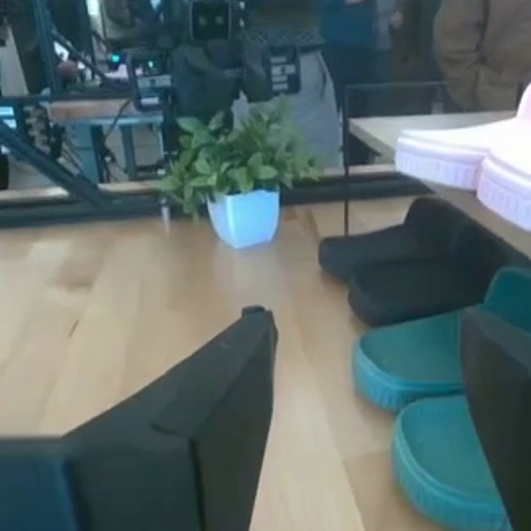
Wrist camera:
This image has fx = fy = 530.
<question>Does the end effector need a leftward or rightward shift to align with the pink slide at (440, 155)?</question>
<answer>right</answer>
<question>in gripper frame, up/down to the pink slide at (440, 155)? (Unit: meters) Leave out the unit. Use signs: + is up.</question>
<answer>0.006</answer>
